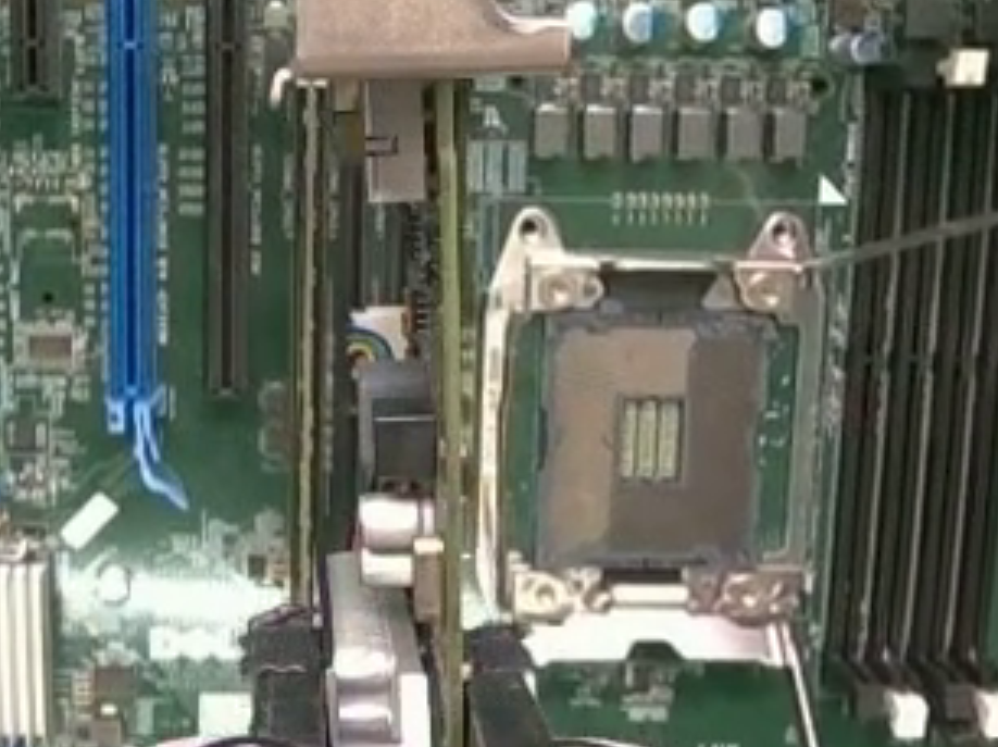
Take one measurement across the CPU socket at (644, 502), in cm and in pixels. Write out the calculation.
Real size ≈ 8.8 cm
Opposite edges: (637, 648), (656, 254)
Size in the image = √((656 − 637)² + (648 − 254)²) = 394 px
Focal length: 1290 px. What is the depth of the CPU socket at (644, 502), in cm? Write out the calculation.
Depth = focal length × real size ÷ size in the image = 1290 × 8.8 ÷ 394 = 28.8 cm
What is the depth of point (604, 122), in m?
0.274
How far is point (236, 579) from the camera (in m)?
0.294
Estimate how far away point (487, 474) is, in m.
0.290
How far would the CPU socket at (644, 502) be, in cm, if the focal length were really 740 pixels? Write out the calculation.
Depth = focal length × real size ÷ size in the image = 740 × 8.8 ÷ 394 = 16.5 cm
